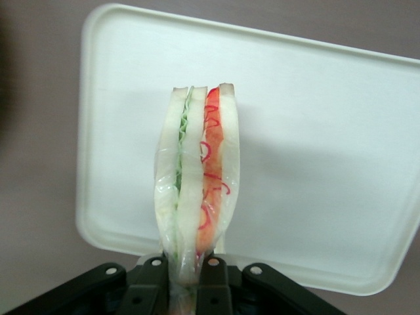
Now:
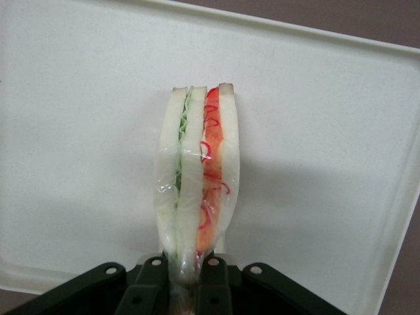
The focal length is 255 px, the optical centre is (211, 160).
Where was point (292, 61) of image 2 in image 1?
[338, 74]
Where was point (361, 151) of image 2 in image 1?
[391, 148]
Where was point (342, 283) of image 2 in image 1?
[366, 253]
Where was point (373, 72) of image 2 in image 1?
[406, 83]
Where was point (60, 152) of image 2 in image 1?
[146, 145]
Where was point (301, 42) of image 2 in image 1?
[347, 58]
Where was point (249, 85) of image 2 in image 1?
[300, 93]
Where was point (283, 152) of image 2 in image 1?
[325, 147]
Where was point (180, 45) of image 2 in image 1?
[247, 60]
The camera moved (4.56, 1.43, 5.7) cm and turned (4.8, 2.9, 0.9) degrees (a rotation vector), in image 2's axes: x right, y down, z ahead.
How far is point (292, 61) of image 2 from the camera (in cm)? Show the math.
Same point in image 1: (338, 74)
Lens distortion: small
Corrected for the turn = (338, 74) rotated by (-4.8, -2.9, -0.9) degrees = (318, 97)
Disparity in y = 97 - 61 = 36 px
Pixels from centre = 97 - 160 = -63 px
Depth = (focal length × move down - pixels from centre × move ahead) / disparity = (255 × 1.43 - (-63) × 5.7) / 36 = (364.65 - (-359.1)) / 36 = 723.75 / 36 = 20.1 cm
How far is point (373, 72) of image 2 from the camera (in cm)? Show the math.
Same point in image 1: (406, 83)
Lens distortion: small
Corrected for the turn = (406, 83) rotated by (-4.8, -2.9, -0.9) degrees = (381, 105)
Disparity in y = 105 - 72 = 33 px
Pixels from centre = 105 - 160 = -55 px
Depth = (focal length × move down - pixels from centre × move ahead) / disparity = (255 × 1.43 - (-55) × 5.7) / 33 = (364.65 - (-313.5)) / 33 = 678.15 / 33 = 20.6 cm
